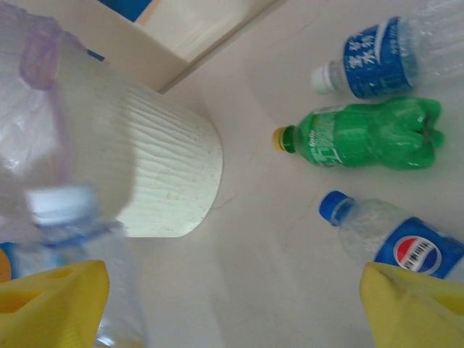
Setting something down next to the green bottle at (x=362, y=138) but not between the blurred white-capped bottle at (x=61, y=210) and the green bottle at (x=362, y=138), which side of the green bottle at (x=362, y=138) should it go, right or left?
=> Right.
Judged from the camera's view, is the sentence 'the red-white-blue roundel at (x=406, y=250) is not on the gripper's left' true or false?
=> True.
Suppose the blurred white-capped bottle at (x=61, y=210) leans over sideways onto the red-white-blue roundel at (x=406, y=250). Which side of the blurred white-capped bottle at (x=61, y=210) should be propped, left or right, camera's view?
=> Right.
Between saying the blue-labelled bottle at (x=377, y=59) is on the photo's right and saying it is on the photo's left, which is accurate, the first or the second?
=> The first.
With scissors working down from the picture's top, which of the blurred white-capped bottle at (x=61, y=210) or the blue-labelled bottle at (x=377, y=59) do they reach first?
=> The blue-labelled bottle.
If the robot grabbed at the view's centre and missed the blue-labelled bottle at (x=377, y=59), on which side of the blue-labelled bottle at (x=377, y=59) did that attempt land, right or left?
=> Left.
